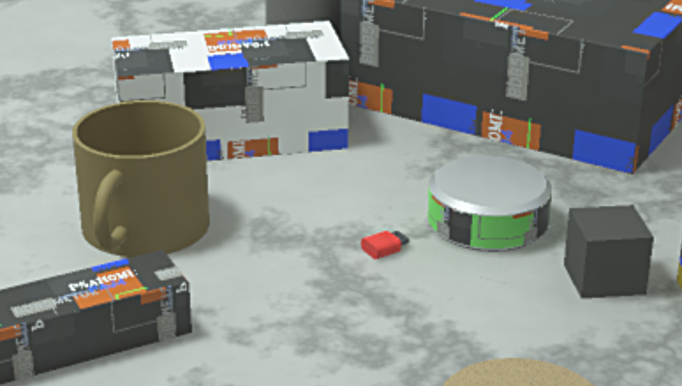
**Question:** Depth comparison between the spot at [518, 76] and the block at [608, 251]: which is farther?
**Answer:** The spot at [518, 76]

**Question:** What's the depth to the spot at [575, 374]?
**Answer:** 85.2 centimeters

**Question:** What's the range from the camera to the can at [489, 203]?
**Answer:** 97.2 centimeters

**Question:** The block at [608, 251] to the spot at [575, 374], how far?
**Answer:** 10.1 centimeters

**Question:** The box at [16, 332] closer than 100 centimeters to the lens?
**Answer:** Yes

